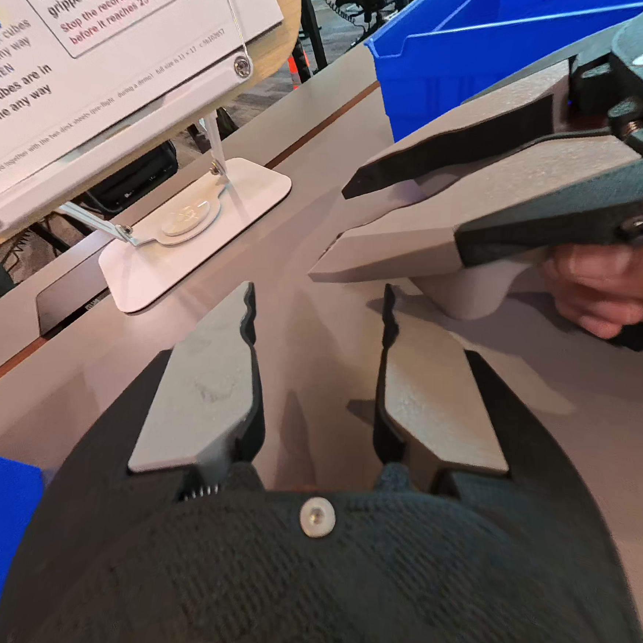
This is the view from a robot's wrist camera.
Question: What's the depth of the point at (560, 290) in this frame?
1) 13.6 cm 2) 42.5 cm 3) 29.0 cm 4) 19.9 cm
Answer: 1

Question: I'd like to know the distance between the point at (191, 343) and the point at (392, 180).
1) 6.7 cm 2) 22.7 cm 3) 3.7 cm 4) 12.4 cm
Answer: 4

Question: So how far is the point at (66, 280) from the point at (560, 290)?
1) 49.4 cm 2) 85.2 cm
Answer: 1

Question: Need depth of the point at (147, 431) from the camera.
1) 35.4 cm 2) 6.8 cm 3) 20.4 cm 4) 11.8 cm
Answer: 2

